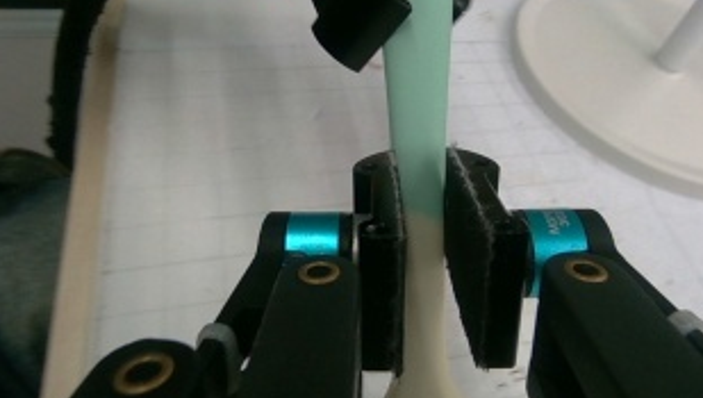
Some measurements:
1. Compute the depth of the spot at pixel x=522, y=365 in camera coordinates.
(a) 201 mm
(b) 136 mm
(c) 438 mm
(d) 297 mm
a
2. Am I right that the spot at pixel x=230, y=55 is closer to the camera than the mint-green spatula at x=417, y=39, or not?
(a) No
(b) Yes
a
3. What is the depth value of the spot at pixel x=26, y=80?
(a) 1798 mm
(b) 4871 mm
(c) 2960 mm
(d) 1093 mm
d
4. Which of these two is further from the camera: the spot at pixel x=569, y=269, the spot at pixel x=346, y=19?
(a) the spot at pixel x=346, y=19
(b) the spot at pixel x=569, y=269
a
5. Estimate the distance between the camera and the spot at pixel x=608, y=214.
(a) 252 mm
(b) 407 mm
a
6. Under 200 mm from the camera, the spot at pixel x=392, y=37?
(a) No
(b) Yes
b
